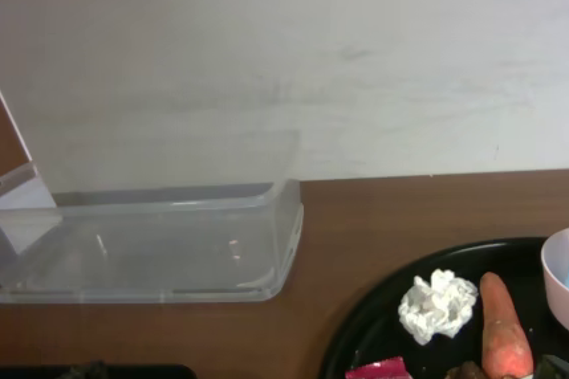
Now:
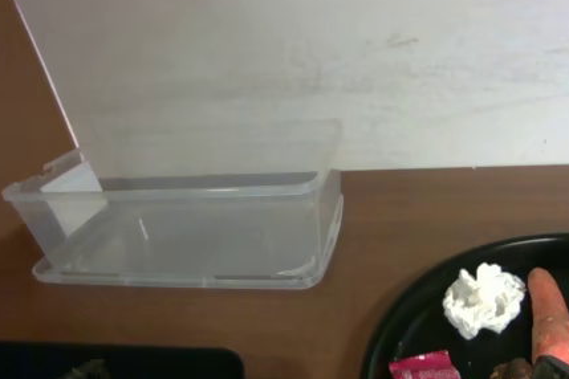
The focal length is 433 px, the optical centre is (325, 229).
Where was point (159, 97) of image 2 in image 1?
[116, 109]
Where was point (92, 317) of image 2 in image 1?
[44, 337]
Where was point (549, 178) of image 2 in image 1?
[502, 184]
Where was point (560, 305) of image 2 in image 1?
[509, 308]
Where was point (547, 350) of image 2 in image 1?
[494, 352]
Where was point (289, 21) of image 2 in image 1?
[246, 34]
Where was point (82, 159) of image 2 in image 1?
[35, 174]
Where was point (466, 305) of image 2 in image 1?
[420, 311]
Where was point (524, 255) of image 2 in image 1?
[476, 260]
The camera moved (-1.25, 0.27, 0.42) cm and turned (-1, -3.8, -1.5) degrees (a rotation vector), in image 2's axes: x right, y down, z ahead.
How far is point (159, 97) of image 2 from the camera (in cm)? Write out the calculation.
In image 1: (116, 109)
Lens distortion: small
Without the rotation = (116, 109) rotated by (1, 3.8, 1.5) degrees = (153, 99)
Disparity in x = 153 - 159 = -6 px, too small to triangulate
Depth by eye: about 62.4 cm
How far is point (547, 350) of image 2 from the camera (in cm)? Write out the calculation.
In image 1: (494, 352)
Lens distortion: small
Without the rotation = (494, 352) rotated by (1, 3.8, 1.5) degrees = (524, 352)
Disparity in x = 524 - 547 = -23 px
Pixels from centre = 524 - 325 = 199 px
Depth = (focal length * move right - pixels from centre * move ahead) / disparity = (433 * (-1.25) - 199 * 0.42) / (-23) = (-541.25 - 83.58) / (-23) = -624.83 / (-23) = 27.2 cm
